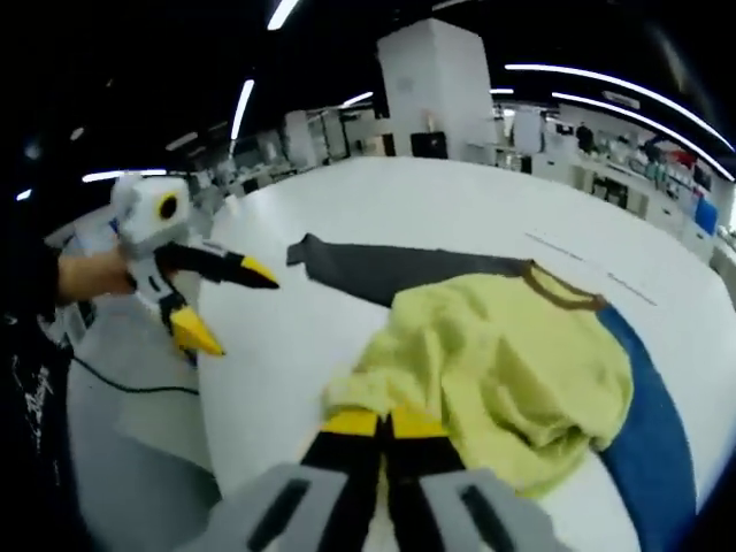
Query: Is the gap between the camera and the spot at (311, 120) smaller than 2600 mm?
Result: No
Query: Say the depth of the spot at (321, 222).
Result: 574 mm
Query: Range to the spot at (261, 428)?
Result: 184 mm
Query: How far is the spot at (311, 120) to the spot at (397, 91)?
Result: 3249 mm
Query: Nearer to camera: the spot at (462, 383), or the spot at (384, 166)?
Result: The spot at (462, 383)
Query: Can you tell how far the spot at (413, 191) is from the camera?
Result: 679 mm
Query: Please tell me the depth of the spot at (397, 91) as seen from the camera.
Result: 2263 mm
